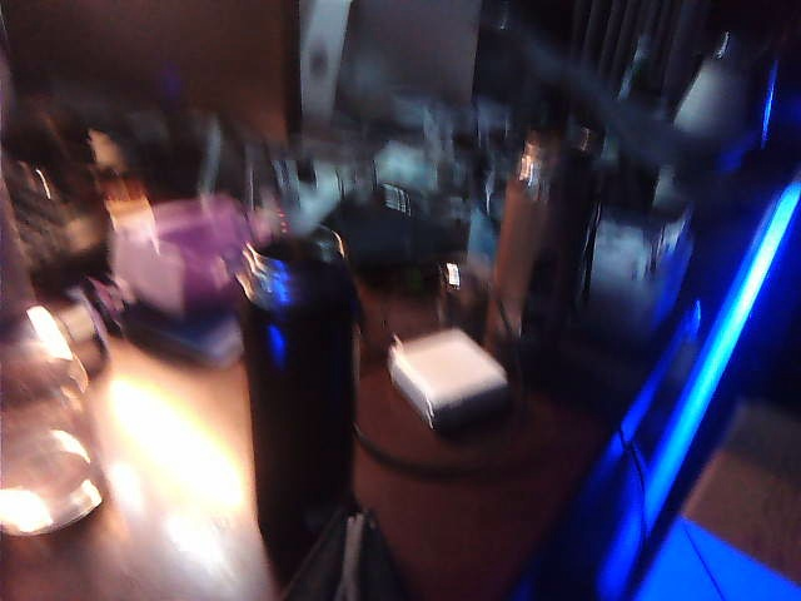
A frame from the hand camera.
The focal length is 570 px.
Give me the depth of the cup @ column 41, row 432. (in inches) 13.4
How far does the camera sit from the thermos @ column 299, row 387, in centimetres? 30.5
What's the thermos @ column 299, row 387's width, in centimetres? 5.9
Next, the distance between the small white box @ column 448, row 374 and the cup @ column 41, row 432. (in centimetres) 29.2
